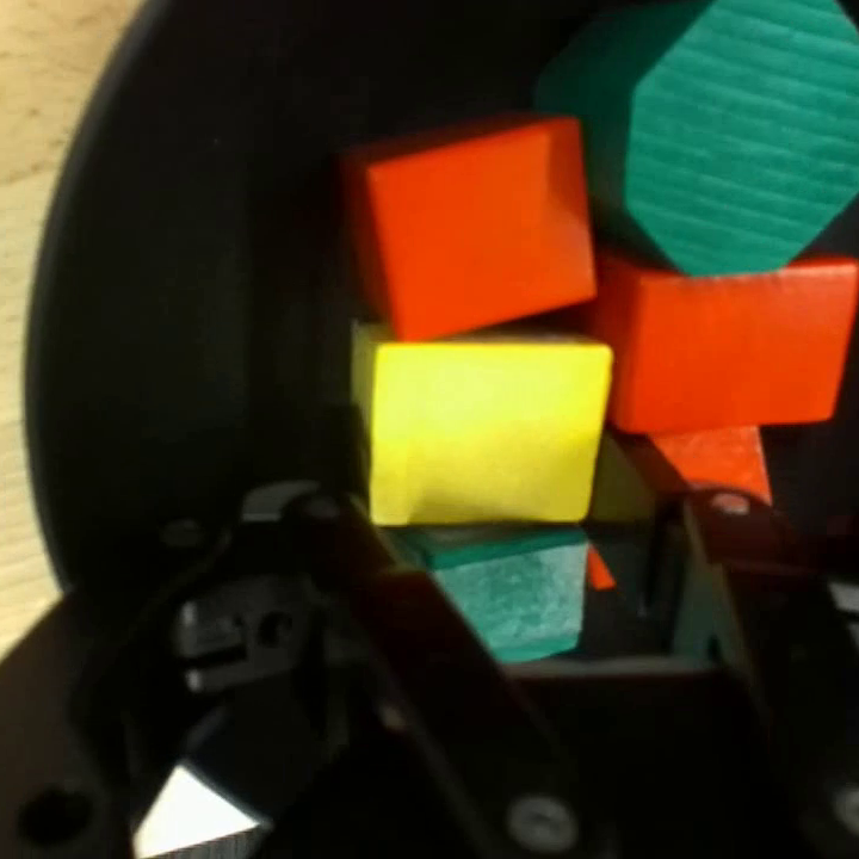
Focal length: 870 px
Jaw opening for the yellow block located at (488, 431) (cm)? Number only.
3.8
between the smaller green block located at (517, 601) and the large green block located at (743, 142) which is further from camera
smaller green block
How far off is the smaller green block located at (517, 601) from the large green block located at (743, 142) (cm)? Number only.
7.5
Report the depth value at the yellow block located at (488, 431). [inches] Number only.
5.4
